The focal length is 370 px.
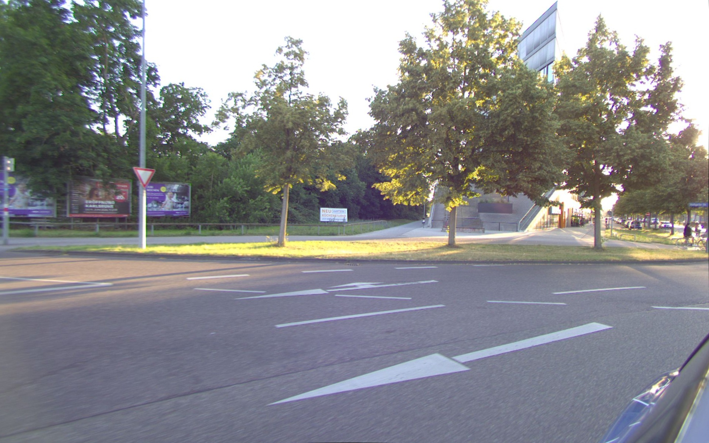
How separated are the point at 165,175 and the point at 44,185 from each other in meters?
7.35

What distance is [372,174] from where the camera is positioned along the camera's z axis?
2586 inches

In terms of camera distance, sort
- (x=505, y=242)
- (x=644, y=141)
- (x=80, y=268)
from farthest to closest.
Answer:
1. (x=505, y=242)
2. (x=644, y=141)
3. (x=80, y=268)

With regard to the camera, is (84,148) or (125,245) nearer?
(125,245)

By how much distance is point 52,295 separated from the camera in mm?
6418

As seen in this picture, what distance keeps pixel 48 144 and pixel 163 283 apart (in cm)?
2022

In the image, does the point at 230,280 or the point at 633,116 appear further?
the point at 633,116

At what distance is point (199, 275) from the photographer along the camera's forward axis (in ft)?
29.2

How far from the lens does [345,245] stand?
59.2 feet

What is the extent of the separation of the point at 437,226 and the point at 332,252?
30.6m

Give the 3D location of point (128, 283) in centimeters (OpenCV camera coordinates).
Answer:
(-461, 133, 764)

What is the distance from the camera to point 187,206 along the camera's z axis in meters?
29.6

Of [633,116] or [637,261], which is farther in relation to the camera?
[633,116]

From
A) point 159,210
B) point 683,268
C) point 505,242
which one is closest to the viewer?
point 683,268

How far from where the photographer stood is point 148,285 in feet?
24.6

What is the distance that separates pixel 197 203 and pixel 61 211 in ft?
28.2

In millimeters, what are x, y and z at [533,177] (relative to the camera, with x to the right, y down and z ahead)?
(8250, -1709, 16482)

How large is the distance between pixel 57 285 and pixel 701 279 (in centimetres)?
1552

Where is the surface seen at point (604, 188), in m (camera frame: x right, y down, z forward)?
(16.18, -1.75, 23.30)

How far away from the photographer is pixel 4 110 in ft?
66.7

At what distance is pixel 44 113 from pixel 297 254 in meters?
16.9

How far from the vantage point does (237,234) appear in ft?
72.7

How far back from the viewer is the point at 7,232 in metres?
18.0
